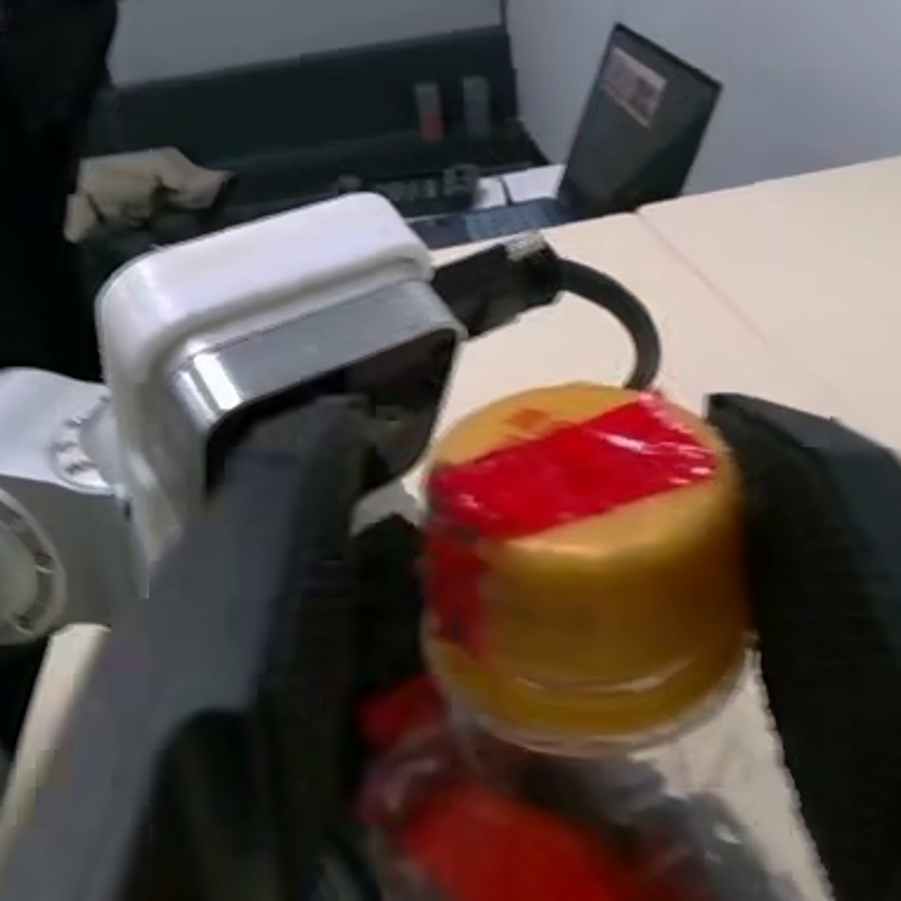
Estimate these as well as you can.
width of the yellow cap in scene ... 31 mm.
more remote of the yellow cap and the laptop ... The laptop.
